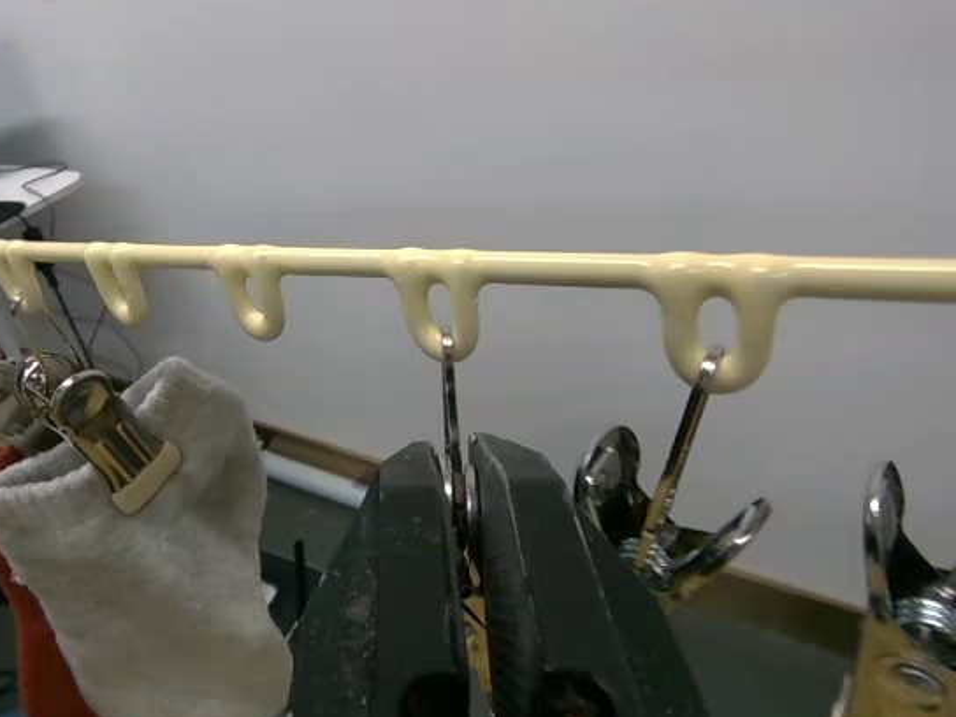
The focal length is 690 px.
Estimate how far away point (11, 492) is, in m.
0.16
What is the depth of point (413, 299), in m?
0.11
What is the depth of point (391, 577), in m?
0.07
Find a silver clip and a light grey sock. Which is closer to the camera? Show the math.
Silver clip: pixel (134, 461), depth ≈ 16.4 cm
Light grey sock: pixel (173, 645), depth ≈ 20.3 cm
Depths: 16.4 < 20.3
Answer: silver clip
